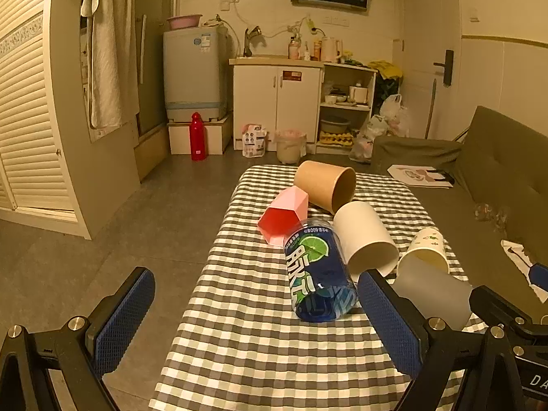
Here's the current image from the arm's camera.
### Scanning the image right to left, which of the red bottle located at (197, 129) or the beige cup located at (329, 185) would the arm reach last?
the red bottle

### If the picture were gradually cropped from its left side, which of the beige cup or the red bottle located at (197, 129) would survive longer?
the beige cup

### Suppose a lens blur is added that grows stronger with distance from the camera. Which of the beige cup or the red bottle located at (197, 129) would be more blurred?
the red bottle

